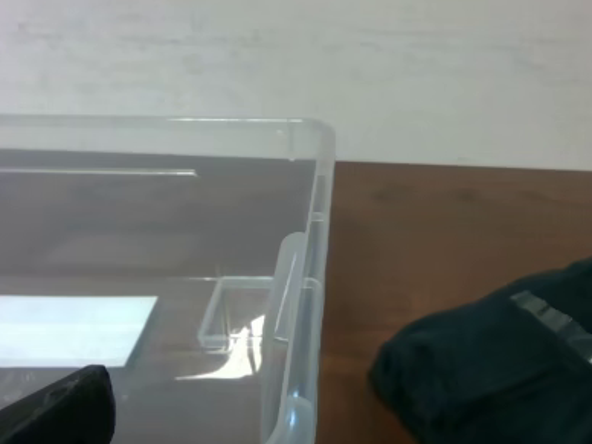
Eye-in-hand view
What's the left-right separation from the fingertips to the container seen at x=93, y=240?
Left 20.1 centimeters.
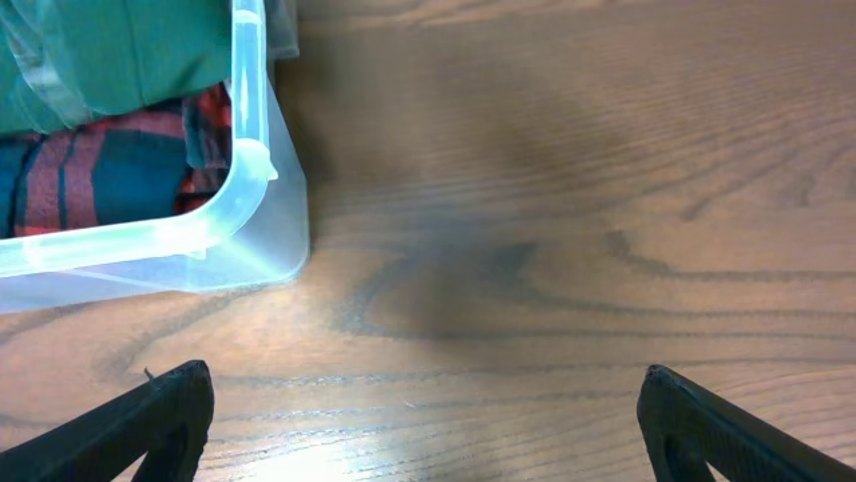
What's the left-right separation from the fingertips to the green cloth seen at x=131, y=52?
Left 10.9 centimeters.
